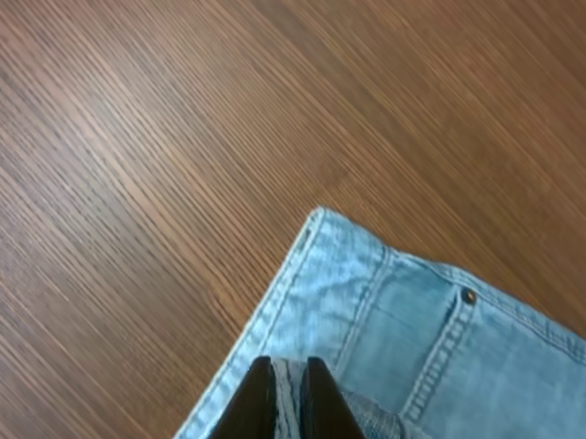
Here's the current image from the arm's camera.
For the log: distance between the denim at (508, 373) and the point at (222, 177)?
Answer: 187 mm
For the log: distance between the point at (569, 264) and the point at (251, 264)?
Answer: 194 mm
For the log: distance between the point at (404, 53) and the point at (579, 346)?
Answer: 201 mm
For the log: distance between the point at (437, 256) and the point at (210, 142)?
Answer: 137 mm
Which is at a greater distance from the camera, the point at (579, 346) or the point at (251, 264)?
Answer: the point at (579, 346)
Under 200 mm from the camera, the point at (437, 256)? (yes/no)
Answer: no
the point at (222, 177) vs the point at (569, 264), which is further away
Answer: the point at (569, 264)
